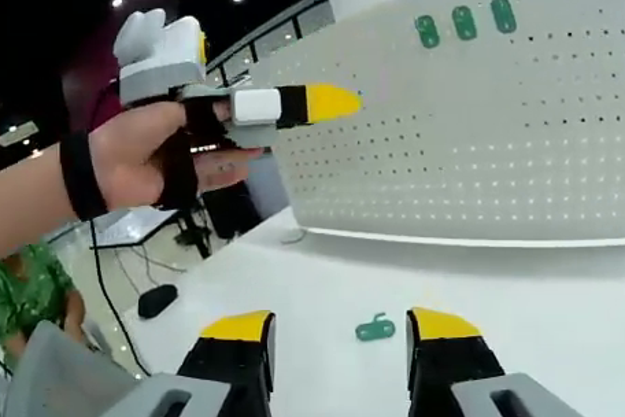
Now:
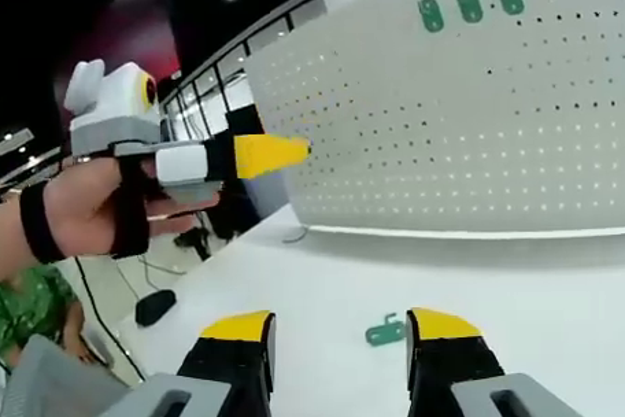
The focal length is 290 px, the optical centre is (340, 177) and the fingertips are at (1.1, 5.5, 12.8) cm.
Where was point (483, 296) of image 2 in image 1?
[474, 300]
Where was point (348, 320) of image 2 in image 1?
[344, 319]
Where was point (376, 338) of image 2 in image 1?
[364, 334]
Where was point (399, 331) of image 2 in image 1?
[386, 328]
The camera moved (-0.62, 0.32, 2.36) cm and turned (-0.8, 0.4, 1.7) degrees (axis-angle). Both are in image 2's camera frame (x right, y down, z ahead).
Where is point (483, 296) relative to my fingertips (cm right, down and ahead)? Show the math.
Match in image 1: (474, 300)
Lens distortion: too large to triangulate
Depth by eye ≈ 28.1 cm
Right of the camera ≈ 16.2 cm
Down from the camera ≈ 13.6 cm
From the fingertips = (right, down, depth) - fingertips = (16.2, 13.6, 28.1) - (1.1, 5.5, 12.8) = (15.1, 8.1, 15.3) cm
Would closing now pinch that exact spot? no
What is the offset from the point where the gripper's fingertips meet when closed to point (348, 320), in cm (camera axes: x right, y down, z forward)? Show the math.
Match in image 1: (344, 319)
Lens distortion: too large to triangulate
Depth by eye ≈ 31.9 cm
Right of the camera ≈ 1.0 cm
Down from the camera ≈ 17.2 cm
From the fingertips = (right, down, depth) - fingertips = (1.0, 17.2, 31.9) - (1.1, 5.5, 12.8) = (-0.1, 11.7, 19.1) cm
Would closing now pinch that exact spot? no
